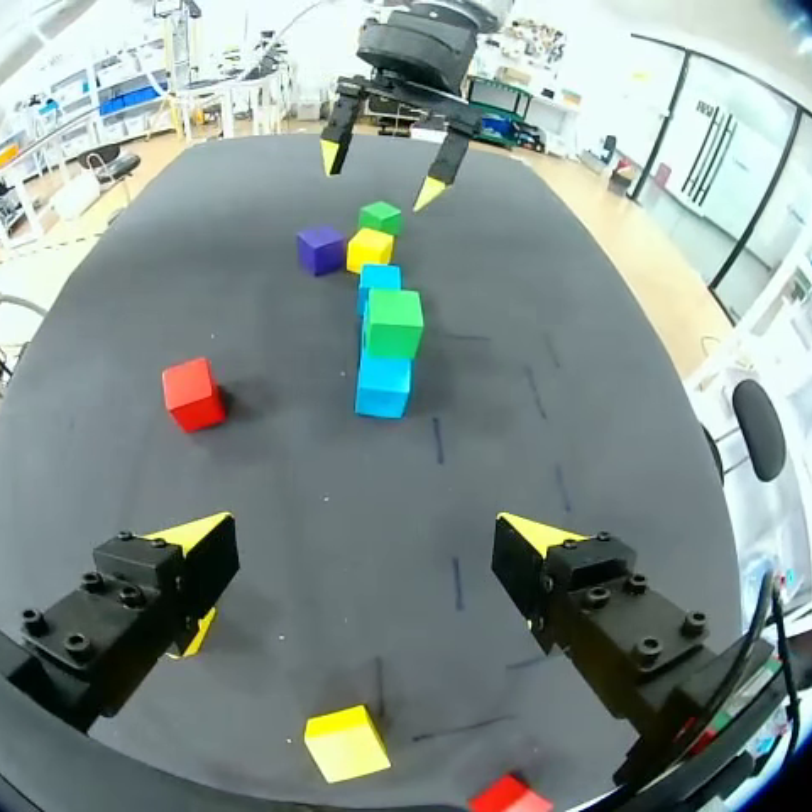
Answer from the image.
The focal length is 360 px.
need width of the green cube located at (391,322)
about 3.1 cm

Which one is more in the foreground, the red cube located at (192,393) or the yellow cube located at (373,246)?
the red cube

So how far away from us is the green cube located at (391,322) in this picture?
about 19.0 cm

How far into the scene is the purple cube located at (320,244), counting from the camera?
about 27.4 cm

